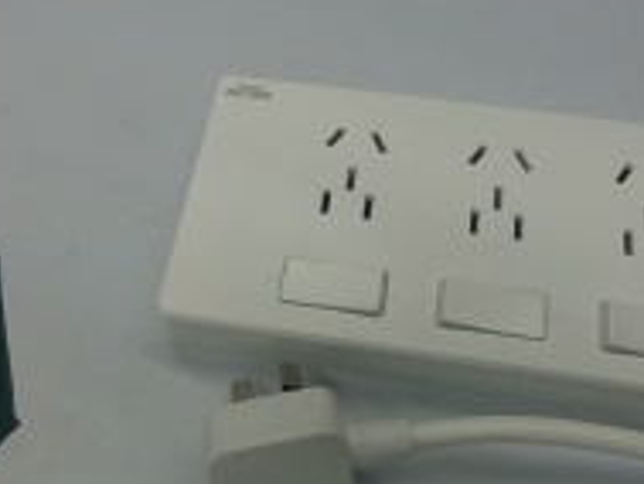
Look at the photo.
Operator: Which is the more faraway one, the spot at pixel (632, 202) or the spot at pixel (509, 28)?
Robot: the spot at pixel (509, 28)
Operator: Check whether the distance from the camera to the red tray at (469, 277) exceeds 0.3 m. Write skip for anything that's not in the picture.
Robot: skip
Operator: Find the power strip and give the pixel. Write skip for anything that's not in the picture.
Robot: (536, 243)
